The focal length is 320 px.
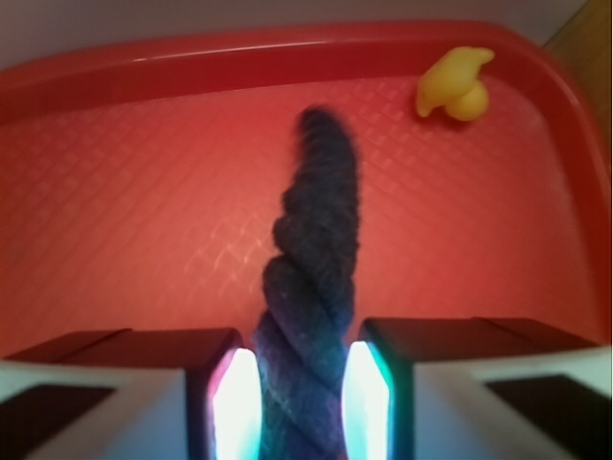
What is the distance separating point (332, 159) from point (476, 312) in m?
0.092

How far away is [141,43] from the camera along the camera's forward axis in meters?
0.131

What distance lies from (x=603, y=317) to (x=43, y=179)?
271 mm

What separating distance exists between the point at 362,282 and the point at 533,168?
0.350 feet

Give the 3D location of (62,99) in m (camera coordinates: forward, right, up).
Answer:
(0.134, -0.103, 0.061)

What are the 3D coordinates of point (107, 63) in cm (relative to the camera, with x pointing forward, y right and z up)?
(12.8, -7.8, 7.3)

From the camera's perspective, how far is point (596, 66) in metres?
0.134

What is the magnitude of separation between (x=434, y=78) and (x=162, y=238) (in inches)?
5.35

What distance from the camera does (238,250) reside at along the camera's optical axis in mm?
133

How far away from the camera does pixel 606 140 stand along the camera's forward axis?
0.138m

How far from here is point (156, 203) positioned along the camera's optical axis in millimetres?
134

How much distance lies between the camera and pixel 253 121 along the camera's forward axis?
14.4 centimetres

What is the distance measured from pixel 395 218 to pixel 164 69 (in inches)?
4.77

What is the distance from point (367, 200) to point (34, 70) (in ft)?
0.517

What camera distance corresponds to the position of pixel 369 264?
0.447ft

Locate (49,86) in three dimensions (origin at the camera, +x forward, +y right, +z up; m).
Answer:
(0.128, -0.106, 0.065)

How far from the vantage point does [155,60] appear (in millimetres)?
131

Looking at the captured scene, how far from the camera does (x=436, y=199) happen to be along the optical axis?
0.143 meters
